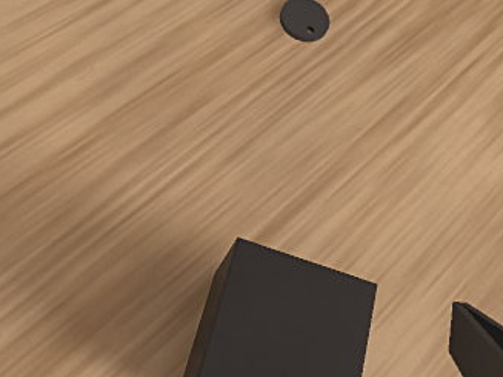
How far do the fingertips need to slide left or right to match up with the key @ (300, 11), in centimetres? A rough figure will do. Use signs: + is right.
3

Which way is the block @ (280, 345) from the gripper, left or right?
right

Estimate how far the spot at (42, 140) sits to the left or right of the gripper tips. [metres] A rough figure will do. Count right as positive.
-0.07

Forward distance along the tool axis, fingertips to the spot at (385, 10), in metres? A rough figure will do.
0.17

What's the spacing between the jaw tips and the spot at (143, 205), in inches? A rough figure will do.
4

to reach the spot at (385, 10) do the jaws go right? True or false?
true

